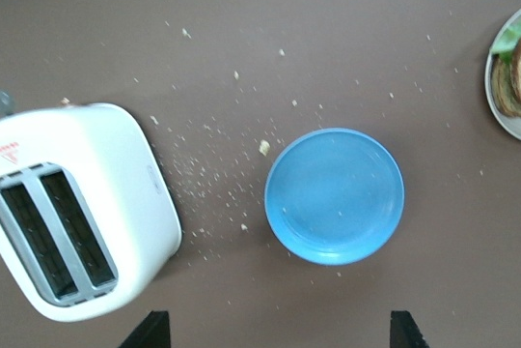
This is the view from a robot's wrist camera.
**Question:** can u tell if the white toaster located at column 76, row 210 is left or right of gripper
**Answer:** Left

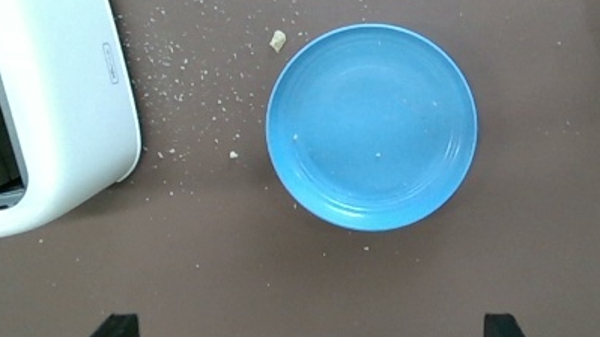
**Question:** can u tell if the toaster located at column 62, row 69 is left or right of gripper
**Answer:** Left

